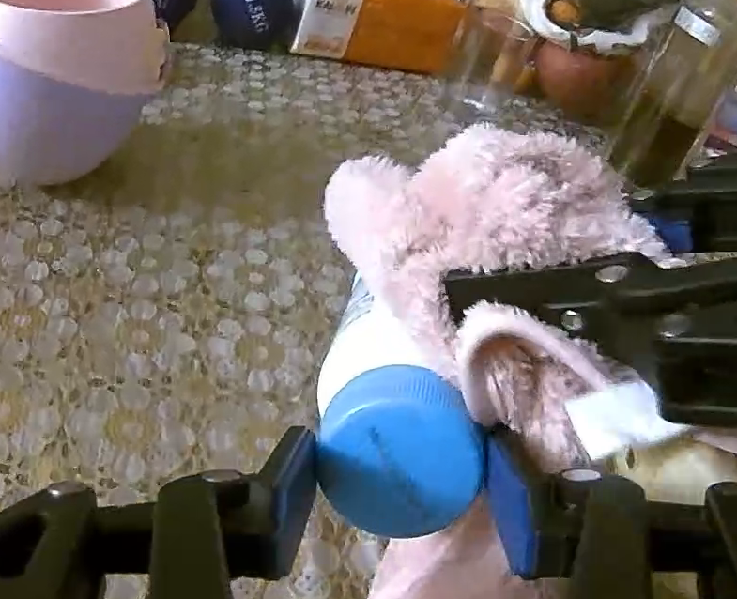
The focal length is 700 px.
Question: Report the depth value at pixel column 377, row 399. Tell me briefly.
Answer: Close to 0.137 m.

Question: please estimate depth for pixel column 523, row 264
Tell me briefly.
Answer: The depth is 0.149 m.

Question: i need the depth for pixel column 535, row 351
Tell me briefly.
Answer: I'd estimate 0.144 m.

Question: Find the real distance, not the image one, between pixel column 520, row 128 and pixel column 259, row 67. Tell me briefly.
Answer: About 0.213 m apart.

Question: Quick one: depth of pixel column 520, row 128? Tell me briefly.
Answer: About 0.546 m.

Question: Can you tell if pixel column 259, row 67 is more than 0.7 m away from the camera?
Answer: no

